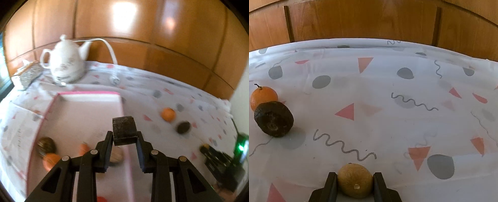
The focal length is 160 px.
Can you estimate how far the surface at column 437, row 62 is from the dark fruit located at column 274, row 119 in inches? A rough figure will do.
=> 11 inches
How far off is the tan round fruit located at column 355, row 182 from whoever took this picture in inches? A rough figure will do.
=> 4 inches
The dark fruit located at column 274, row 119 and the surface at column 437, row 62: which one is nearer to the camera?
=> the dark fruit located at column 274, row 119
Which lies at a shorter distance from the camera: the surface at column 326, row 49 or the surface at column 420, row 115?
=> the surface at column 420, row 115
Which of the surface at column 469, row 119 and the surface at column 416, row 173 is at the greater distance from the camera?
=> the surface at column 469, row 119
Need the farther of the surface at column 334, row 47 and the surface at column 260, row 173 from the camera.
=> the surface at column 334, row 47
